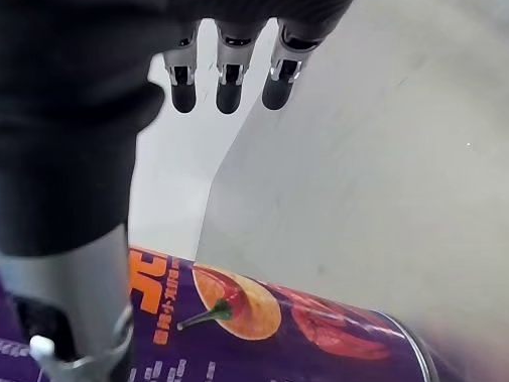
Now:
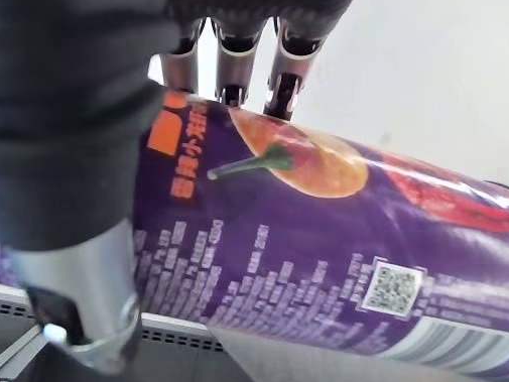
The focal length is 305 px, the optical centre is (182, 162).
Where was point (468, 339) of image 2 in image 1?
out of view
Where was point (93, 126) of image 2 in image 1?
on the gripper
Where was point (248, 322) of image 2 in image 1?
out of view
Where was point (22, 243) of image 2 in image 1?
on the gripper
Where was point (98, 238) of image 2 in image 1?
on the gripper
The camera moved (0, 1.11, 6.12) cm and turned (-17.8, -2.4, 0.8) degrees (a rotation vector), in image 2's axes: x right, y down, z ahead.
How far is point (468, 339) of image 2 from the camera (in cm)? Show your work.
In image 1: out of view, so can't triangulate
Estimated depth ≈ 9.2 cm
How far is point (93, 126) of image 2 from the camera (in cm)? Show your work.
In image 1: it moves with the camera, so can't triangulate
Estimated depth ≈ 5.3 cm
